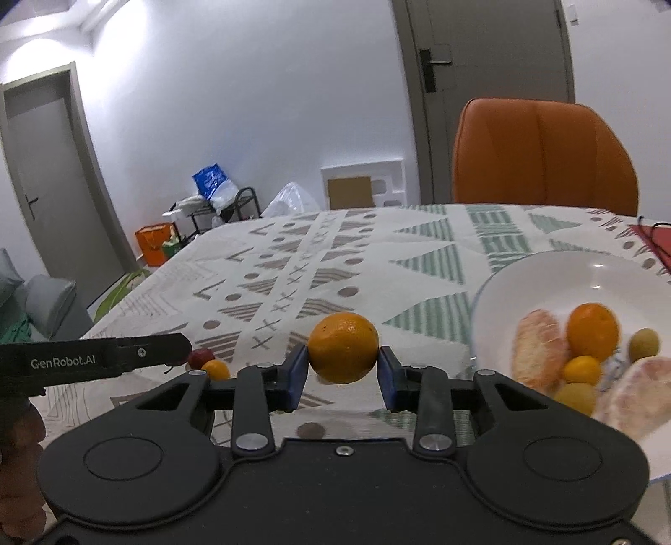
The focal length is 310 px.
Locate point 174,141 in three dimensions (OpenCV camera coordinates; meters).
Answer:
(-1.158, -0.921, 1.761)

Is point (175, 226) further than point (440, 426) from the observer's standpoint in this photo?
Yes

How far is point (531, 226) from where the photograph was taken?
1.089 feet

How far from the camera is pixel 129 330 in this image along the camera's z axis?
29.4 cm

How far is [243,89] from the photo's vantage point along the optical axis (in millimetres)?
1483

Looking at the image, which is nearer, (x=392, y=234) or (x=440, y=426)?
(x=440, y=426)

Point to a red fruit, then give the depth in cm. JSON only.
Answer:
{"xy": [200, 358], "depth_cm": 22.1}

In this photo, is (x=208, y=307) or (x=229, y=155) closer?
(x=208, y=307)

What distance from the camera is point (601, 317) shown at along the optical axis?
148 mm

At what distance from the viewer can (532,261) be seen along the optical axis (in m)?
0.219

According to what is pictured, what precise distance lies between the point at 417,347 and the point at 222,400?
15.9 centimetres

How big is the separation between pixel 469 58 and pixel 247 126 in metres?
1.266

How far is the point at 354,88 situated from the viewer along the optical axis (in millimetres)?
1370

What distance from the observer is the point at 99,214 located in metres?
2.017

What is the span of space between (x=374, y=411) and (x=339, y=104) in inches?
62.53

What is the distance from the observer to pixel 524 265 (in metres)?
0.217

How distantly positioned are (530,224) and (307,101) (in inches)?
58.23

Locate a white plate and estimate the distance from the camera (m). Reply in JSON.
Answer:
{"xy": [545, 268], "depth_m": 0.215}

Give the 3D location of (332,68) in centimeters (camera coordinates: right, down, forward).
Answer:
(-6.3, -105.6, 133.2)
